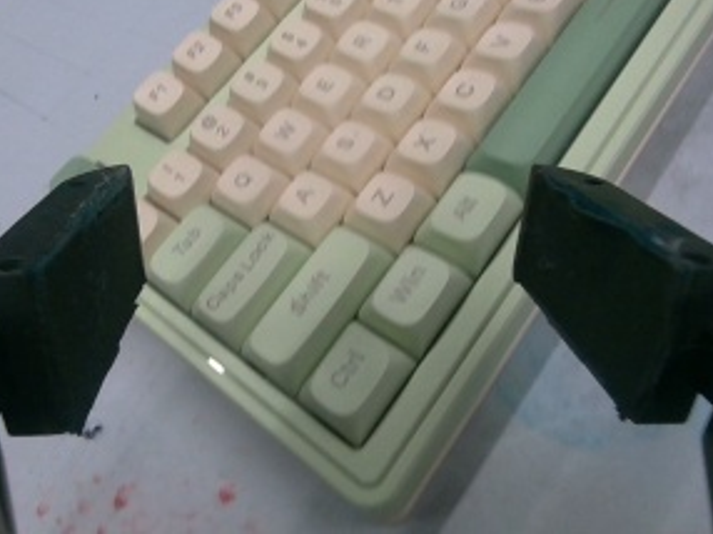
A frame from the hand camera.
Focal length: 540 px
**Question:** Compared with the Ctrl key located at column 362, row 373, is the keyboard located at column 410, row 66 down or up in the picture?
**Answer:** up

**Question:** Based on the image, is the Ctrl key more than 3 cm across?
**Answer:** No

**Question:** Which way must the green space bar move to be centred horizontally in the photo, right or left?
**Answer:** left

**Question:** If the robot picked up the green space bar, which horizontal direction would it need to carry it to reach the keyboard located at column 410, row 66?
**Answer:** left

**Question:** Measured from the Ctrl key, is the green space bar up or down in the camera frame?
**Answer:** up

